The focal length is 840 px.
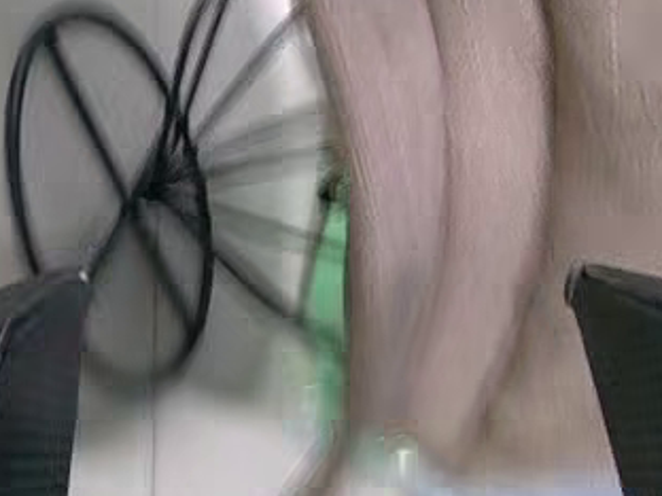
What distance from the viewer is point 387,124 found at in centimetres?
11.7

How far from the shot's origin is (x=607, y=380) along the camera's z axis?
99 mm

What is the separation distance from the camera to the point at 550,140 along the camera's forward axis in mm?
157

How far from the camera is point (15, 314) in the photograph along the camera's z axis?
7.6 centimetres

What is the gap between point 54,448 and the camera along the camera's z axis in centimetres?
8.1

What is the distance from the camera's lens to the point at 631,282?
9.9cm

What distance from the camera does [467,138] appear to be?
149 mm

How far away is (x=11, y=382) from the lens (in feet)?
0.228

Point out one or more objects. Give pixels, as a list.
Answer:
- hat stand [151,196]
